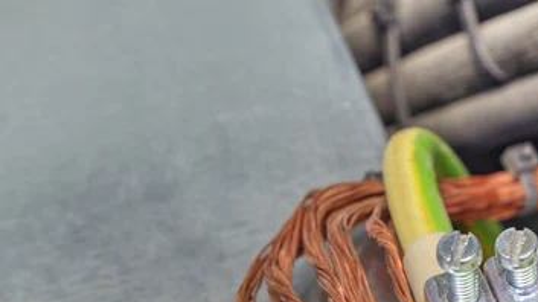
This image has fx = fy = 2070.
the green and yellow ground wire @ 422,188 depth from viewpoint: 48.0 centimetres.
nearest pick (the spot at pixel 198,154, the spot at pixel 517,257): The spot at pixel 517,257.
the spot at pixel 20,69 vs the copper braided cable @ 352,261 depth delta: 8.1 centimetres.
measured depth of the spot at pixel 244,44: 54.9 centimetres.
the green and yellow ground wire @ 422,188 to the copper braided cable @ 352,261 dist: 2.6 centimetres.
